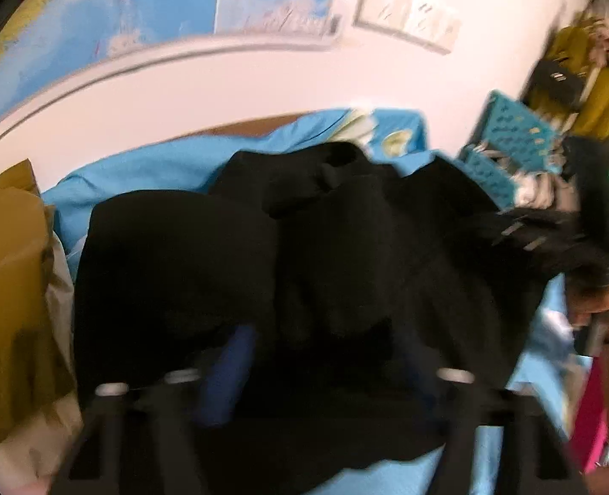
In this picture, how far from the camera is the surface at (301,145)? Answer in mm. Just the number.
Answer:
324
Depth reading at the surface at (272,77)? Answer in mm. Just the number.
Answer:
268
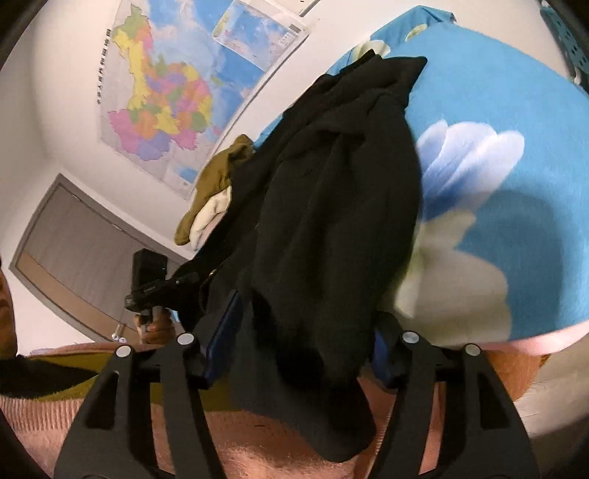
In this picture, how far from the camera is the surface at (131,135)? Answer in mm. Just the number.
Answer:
720
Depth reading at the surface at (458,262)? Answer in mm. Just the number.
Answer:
82
